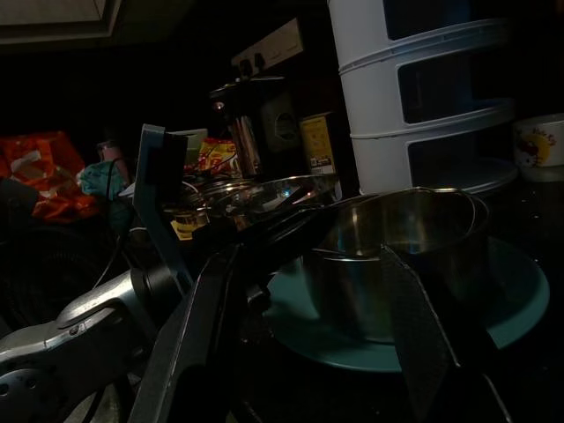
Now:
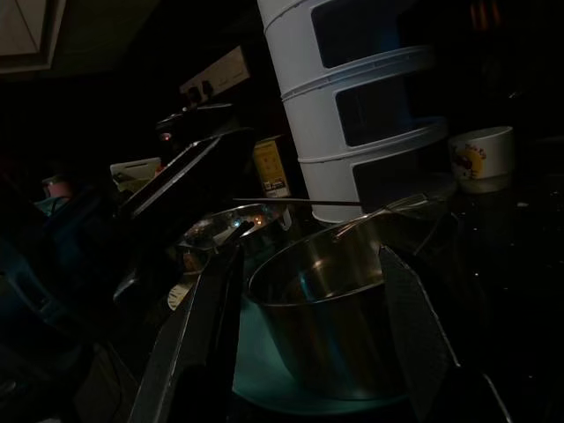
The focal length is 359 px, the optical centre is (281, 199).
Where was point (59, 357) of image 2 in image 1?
moved
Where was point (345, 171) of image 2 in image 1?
[400, 149]
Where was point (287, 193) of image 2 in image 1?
[333, 171]
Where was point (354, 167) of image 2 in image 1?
[409, 146]
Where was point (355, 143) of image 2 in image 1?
[413, 120]
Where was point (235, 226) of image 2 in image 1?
[285, 196]
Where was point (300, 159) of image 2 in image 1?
[352, 135]
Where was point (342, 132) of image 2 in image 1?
[401, 108]
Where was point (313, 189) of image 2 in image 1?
[362, 165]
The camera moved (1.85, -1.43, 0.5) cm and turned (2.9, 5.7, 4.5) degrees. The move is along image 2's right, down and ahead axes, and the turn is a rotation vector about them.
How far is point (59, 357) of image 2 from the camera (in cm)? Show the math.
Same point in image 1: it moved, so can't triangulate
Estimated depth ≈ 15.5 cm
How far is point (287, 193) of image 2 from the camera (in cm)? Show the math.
Same point in image 1: (333, 171)
Lens distortion: small
With the camera's turn undone = (333, 171) rotated by (-2.9, -5.7, -4.5) degrees = (295, 187)
Shift in x = 295 - 287 = 8 px, too small to triangulate
Estimated depth ≈ 84.4 cm
